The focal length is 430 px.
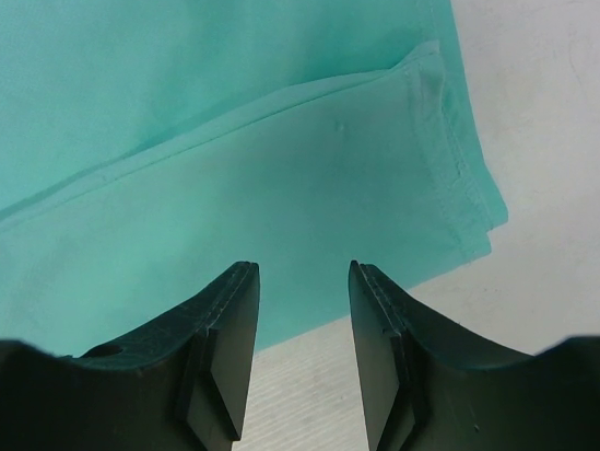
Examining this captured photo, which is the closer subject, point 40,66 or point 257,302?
point 257,302

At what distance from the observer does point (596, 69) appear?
0.727ft

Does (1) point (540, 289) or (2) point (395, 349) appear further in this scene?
(1) point (540, 289)

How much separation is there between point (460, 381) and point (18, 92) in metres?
0.211

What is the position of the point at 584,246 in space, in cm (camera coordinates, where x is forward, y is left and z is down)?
(25.0, -16.7, 1.3)

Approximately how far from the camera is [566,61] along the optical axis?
218mm

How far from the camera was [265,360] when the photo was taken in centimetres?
23.8

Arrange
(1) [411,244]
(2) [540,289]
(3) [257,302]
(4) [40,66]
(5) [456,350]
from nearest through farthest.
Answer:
(5) [456,350] < (3) [257,302] < (4) [40,66] < (1) [411,244] < (2) [540,289]

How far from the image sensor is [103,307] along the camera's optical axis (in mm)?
215

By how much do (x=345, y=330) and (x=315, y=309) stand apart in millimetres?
23

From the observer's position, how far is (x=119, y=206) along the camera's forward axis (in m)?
0.204

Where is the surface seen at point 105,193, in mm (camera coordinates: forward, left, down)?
(201, 91, -15)

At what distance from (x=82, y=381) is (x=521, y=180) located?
0.241 meters

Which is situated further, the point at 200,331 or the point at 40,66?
the point at 40,66

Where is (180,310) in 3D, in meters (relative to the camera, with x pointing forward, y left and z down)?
(0.097, 0.027, 0.019)

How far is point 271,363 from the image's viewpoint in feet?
0.785

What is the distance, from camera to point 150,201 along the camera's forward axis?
0.205 m

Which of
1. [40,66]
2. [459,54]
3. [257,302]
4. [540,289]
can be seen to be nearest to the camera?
[257,302]

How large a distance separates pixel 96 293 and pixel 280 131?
0.120m

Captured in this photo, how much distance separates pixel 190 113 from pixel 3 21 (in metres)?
0.084

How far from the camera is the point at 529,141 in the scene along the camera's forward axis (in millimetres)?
227

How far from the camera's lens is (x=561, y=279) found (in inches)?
9.96

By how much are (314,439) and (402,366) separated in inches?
8.35
